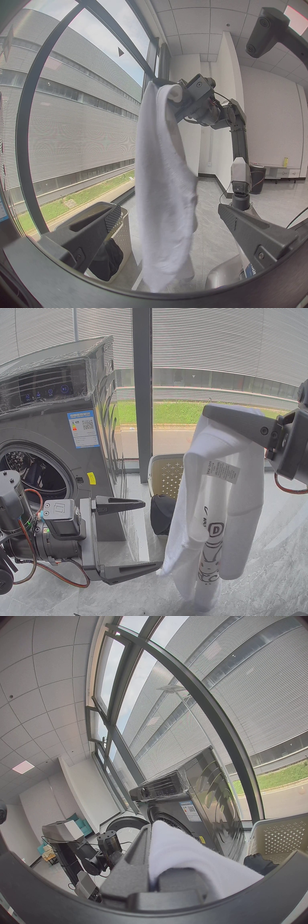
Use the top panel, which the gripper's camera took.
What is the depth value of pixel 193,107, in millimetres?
Pixel 193,107 has a depth from the camera of 176 mm.
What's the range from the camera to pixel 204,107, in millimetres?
Along the camera's viewing axis, pixel 204,107 is 194 mm out.
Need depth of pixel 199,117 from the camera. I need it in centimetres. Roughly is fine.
Along the camera's viewing axis, pixel 199,117 is 21 cm out.
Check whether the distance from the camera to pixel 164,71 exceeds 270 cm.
no
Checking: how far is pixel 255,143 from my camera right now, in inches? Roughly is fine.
Measured from the camera, pixel 255,143 is 60 in away.
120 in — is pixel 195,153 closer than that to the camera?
yes
